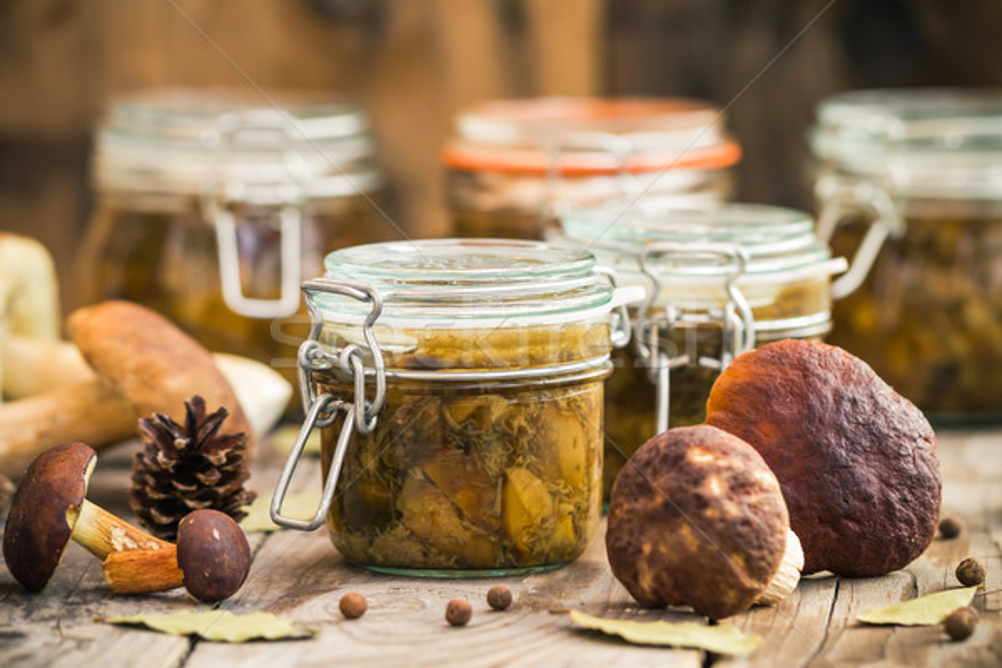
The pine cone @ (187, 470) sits 0.67 m from the camera.
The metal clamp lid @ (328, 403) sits 0.64 m from the camera.
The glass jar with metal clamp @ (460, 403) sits 0.62 m from the camera.
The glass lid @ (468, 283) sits 0.63 m from the camera.
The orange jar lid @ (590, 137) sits 0.82 m from the camera.
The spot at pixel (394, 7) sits 0.96 m from the camera.
